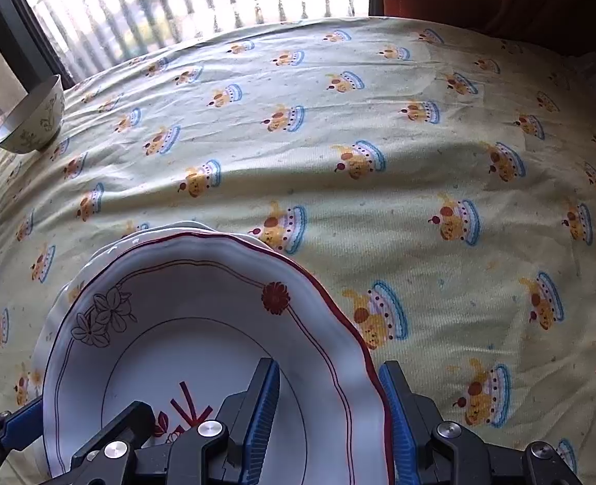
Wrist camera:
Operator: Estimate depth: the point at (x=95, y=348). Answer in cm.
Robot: 13.4
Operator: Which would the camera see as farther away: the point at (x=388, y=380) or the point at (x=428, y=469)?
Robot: point at (x=388, y=380)
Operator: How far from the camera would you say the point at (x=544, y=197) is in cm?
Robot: 19.5
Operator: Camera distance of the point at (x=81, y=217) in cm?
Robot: 24.6
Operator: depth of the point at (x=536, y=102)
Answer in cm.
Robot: 25.7
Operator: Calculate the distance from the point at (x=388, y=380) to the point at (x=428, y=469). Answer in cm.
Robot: 3.9
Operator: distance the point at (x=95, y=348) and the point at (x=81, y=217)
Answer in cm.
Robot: 16.7
